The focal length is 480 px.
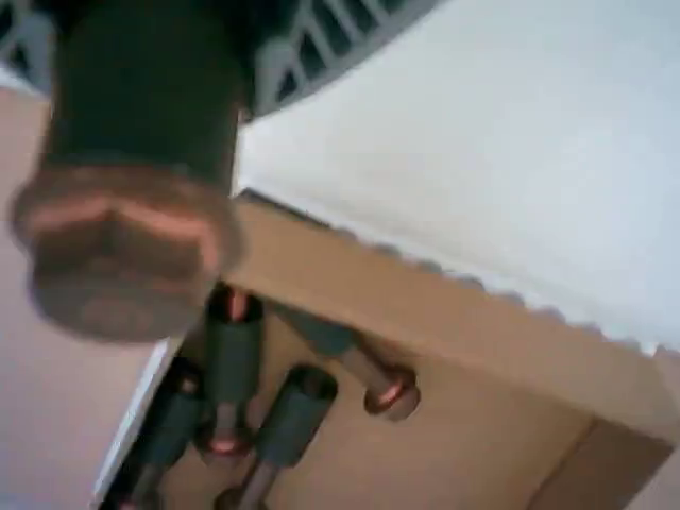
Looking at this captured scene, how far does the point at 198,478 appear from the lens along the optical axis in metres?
0.28

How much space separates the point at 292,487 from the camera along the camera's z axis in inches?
10.88

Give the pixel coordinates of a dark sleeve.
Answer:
(150, 96)

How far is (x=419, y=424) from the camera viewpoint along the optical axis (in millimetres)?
275

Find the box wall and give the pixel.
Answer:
(425, 320)

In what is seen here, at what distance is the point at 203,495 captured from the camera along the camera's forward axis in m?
0.28

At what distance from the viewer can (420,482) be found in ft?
0.91

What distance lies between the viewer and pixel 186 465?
0.914 ft

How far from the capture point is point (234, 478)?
278 millimetres
